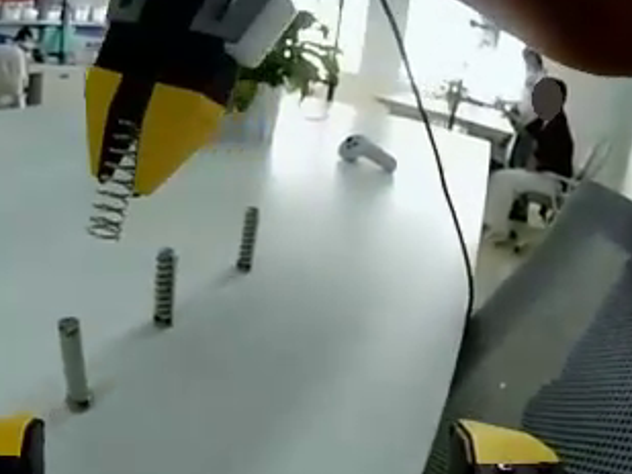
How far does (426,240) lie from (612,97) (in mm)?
4703

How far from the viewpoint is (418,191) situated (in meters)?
0.79

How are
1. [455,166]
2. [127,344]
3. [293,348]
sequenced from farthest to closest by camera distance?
1. [455,166]
2. [293,348]
3. [127,344]

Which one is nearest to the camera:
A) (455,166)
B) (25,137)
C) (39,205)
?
(39,205)

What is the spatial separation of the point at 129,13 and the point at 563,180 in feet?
10.98

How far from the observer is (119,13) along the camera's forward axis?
158 millimetres

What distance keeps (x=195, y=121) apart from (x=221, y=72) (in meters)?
0.02

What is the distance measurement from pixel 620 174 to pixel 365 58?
3.26m

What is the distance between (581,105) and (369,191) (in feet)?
14.84

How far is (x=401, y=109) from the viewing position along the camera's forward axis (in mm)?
3568

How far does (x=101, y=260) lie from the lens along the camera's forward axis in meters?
0.36

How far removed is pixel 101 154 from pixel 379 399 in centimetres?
22.1

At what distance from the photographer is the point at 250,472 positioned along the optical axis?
19.7cm

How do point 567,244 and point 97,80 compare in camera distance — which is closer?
point 97,80

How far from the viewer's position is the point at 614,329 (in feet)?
0.68

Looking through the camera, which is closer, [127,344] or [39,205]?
[127,344]

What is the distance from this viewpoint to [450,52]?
430.8cm

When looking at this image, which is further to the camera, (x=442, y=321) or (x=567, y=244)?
(x=442, y=321)

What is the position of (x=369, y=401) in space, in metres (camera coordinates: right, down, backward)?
(0.036, 0.106, -0.265)

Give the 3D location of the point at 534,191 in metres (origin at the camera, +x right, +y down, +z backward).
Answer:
(1.662, -0.332, -2.960)

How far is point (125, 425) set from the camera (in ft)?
0.67

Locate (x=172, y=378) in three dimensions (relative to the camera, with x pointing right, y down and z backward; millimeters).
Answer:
(-87, 89, -248)

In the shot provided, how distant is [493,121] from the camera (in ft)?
11.59
